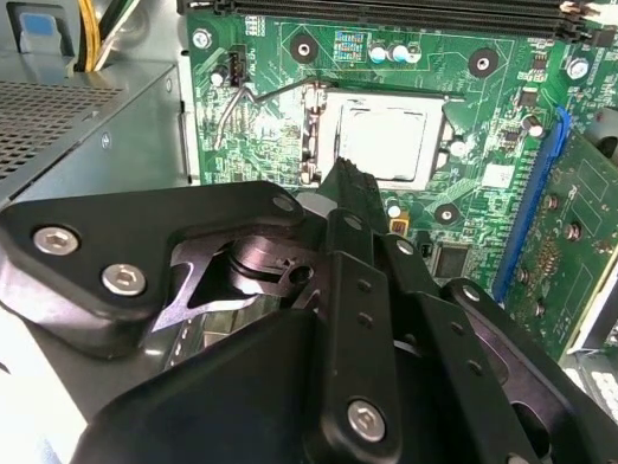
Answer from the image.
Prompt: Find the distance between the surface at (590, 384) and the camera. Use centimeters. Leave out the unit.
Response: 26.4

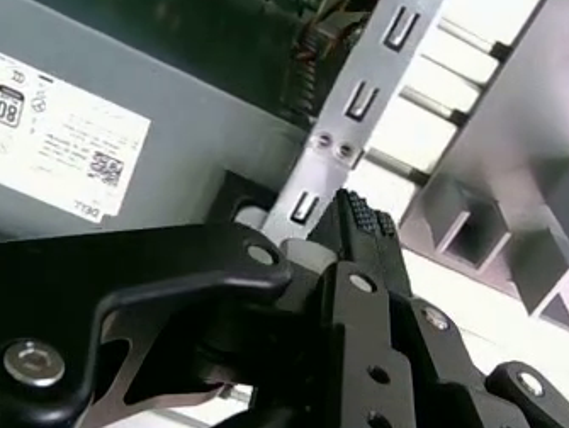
Prompt: Find the distance between the surface at (152, 265) and the camera. Use centimeters. Leave out the unit.
Response: 10.1

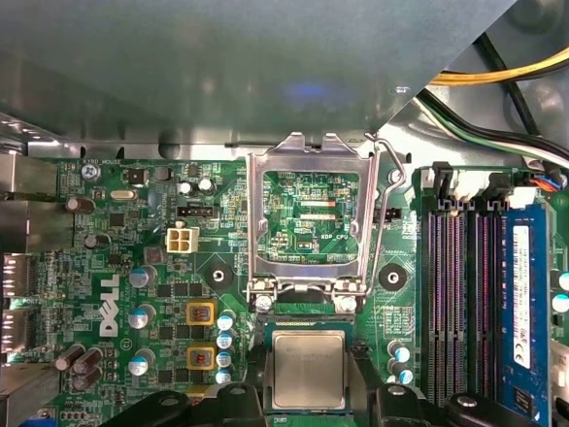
Prompt: Find the distance between the surface at (16, 77) and the camera. Use centimeters. Leave out the unit.
Response: 9.7

